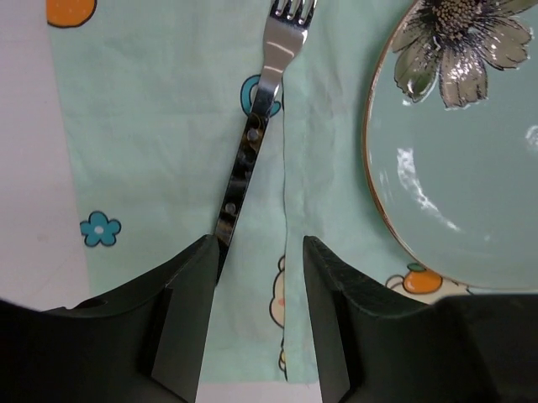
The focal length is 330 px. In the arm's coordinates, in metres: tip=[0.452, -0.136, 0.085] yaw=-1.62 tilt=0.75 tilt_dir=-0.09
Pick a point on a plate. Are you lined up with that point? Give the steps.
Plate: pixel (450, 125)
Going straight down, the gripper lands at: (259, 217)
Offset right in the image ≈ 0.116 m
Offset up in the image ≈ 0.057 m
Image right, in the arm's axes = (cos(yaw), sin(yaw)) = (cos(-1.62), sin(-1.62)) = (-0.049, -0.999)
Image up, in the arm's axes = (-sin(yaw), cos(yaw)) = (0.999, -0.049)
Move = offset right * image right + offset up * image up = 0.116 * (-0.049, -0.999) + 0.057 * (0.999, -0.049) = (0.051, -0.119) m
Goal = tip + move = (0.452, -0.136) + (0.051, -0.119) = (0.503, -0.255) m
Length of the move = sqrt(0.051^2 + (-0.119)^2) = 0.129 m
Lined up (within 0.02 m)? 0.129 >= 0.02, so no
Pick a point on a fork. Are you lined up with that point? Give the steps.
Fork: pixel (288, 21)
Going straight down, the gripper lands at: (259, 217)
Offset right in the image ≈ 0.018 m
Offset up in the image ≈ 0.115 m
Image right, in the arm's axes = (cos(yaw), sin(yaw)) = (cos(-1.62), sin(-1.62)) = (-0.049, -0.999)
Image up, in the arm's axes = (-sin(yaw), cos(yaw)) = (0.999, -0.049)
Move = offset right * image right + offset up * image up = 0.018 * (-0.049, -0.999) + 0.115 * (0.999, -0.049) = (0.114, -0.024) m
Goal = tip + move = (0.452, -0.136) + (0.114, -0.024) = (0.566, -0.160) m
Length of the move = sqrt(0.114^2 + (-0.024)^2) = 0.116 m
Lined up (within 0.02 m)? 0.116 >= 0.02, so no
